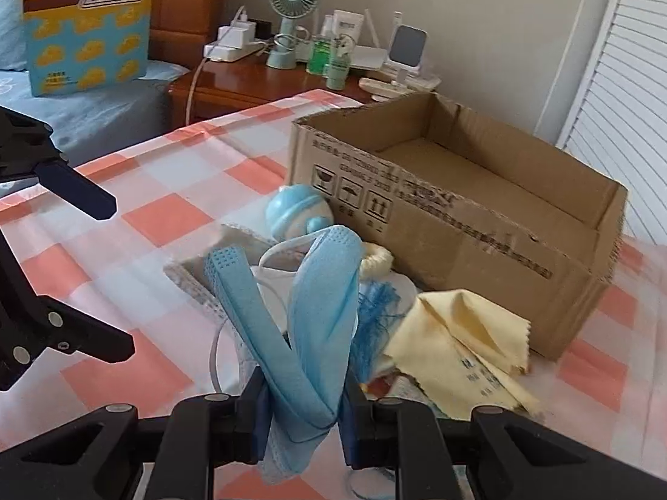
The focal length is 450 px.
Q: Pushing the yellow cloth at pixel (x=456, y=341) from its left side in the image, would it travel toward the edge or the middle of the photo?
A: the edge
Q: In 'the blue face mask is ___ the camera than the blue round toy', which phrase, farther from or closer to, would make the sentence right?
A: closer to
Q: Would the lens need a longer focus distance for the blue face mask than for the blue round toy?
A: no
